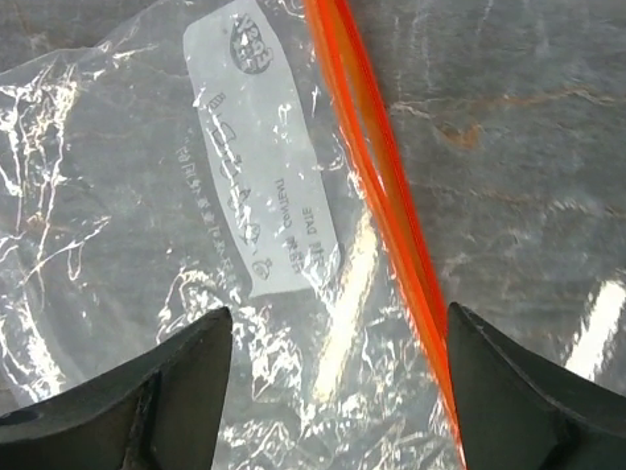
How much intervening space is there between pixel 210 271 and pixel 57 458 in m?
0.220

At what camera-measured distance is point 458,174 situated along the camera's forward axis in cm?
23.1

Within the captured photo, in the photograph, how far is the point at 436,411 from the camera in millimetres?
252

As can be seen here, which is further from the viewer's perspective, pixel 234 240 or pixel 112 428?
pixel 234 240

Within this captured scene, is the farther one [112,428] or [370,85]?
[370,85]

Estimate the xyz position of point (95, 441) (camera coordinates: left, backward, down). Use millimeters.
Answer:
(29, -69, 27)

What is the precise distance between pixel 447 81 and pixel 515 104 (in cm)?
3.1

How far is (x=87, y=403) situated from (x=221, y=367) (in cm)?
5.6

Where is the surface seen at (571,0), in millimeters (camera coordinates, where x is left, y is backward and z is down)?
(-104, -206, -95)

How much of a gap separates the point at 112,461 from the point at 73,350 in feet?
0.893

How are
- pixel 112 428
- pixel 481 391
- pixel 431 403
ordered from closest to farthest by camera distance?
1. pixel 112 428
2. pixel 481 391
3. pixel 431 403

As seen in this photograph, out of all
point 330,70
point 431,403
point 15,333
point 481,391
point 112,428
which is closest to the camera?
point 112,428

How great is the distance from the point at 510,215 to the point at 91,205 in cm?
22.1

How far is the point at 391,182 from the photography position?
226 millimetres

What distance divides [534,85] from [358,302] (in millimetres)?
126

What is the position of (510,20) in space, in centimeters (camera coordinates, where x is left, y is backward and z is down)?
(-8.2, -21.4, -8.9)

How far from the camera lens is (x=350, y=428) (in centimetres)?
26.8

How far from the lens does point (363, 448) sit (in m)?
0.268

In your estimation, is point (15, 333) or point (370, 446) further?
point (15, 333)

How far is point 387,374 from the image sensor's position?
10.12 inches

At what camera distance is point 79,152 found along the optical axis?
290 millimetres

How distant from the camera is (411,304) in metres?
0.232

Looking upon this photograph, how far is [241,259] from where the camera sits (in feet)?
0.890
